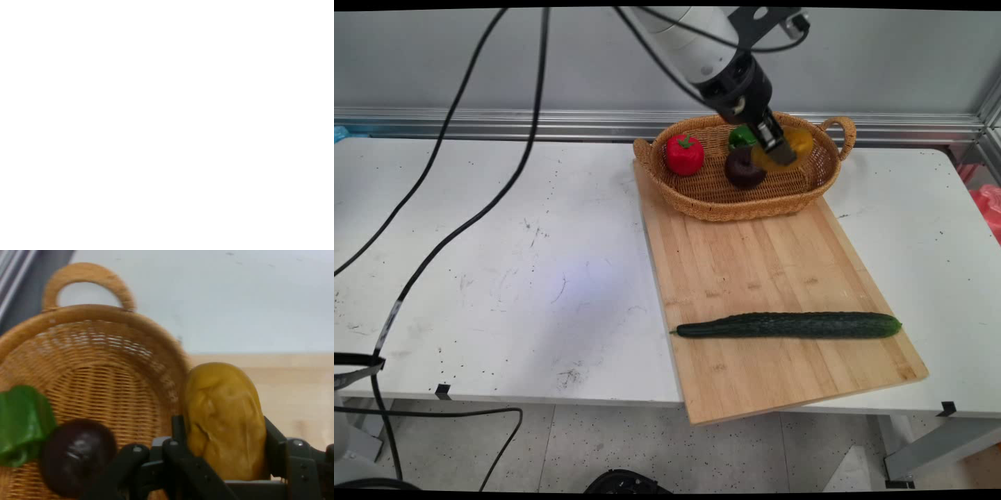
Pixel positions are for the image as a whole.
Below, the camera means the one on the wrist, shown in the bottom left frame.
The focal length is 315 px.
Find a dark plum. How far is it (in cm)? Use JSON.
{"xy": [75, 455], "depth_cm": 30.8}
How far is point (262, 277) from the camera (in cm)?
47.3
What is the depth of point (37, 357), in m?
0.40
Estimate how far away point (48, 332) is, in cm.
39.1
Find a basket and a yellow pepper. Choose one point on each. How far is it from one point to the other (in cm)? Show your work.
Basket: pixel (104, 369), depth: about 41.9 cm
Yellow pepper: pixel (225, 419), depth: about 14.9 cm
Offset across the image: about 11.5 cm
Depth offset = 41.9 - 14.9 = 27.0 cm
Straight-line distance = sqrt(offset across the image^2 + depth offset^2) = sqrt(11.5^2 + 27.0^2) = 29.3 cm
